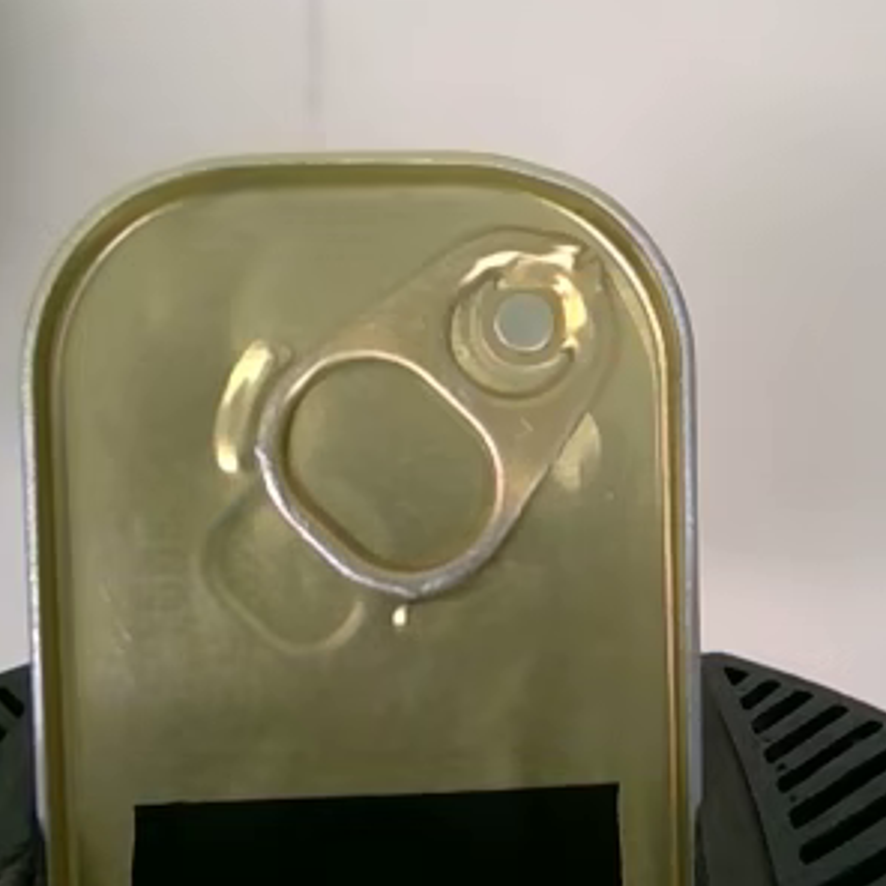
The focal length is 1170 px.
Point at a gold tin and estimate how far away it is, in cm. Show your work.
Position in the image: (366, 549)
Edges: (40, 737), (692, 737)
Size in pixels = 692 - 40 = 652 px
Actual size ≈ 5.5 cm
Depth = focal length · actual size / size in pixels = 1170 · 5.5 / 652 = 9.9 cm
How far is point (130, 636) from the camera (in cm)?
9.8
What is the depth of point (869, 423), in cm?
32.6
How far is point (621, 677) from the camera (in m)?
0.101
